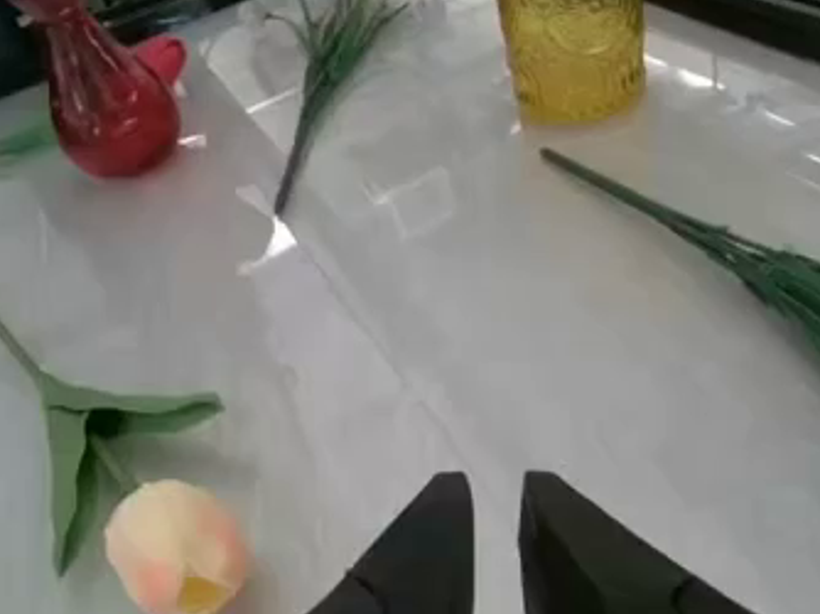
[request] Is it true that the red vase is anywhere but the right half of the image?
[reply] Yes.
[request] A crop window starts centred on the image; to bring it closer to the red vase, should it slide right or left?
[reply] Left.
